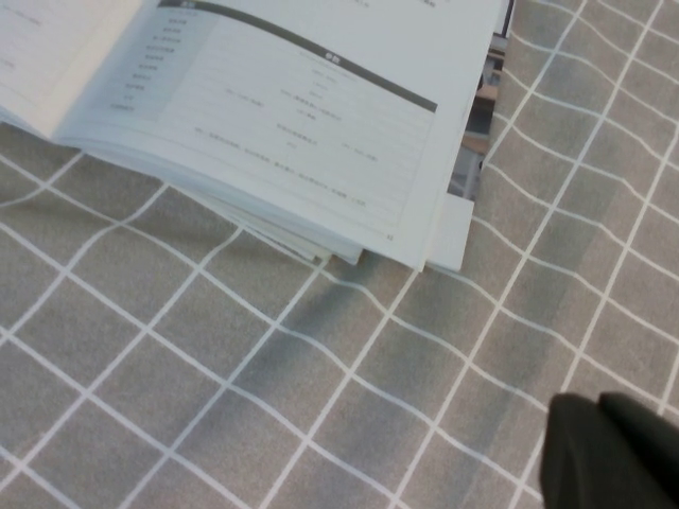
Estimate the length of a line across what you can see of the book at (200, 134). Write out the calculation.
Physical size ≈ 23.4 cm
Endpoints: (35, 134), (464, 134)
Apparent size = 464 − 35 = 429 px
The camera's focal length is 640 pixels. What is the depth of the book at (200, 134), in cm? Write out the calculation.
Depth = focal length × physical size ÷ apparent size = 640 × 23.4 ÷ 429 = 34.9 cm
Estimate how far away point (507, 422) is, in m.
0.313
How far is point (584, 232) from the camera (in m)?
0.371
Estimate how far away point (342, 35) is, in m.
0.384
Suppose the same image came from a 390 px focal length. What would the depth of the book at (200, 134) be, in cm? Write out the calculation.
Depth = focal length × physical size ÷ apparent size = 390 × 23.4 ÷ 429 = 21.3 cm
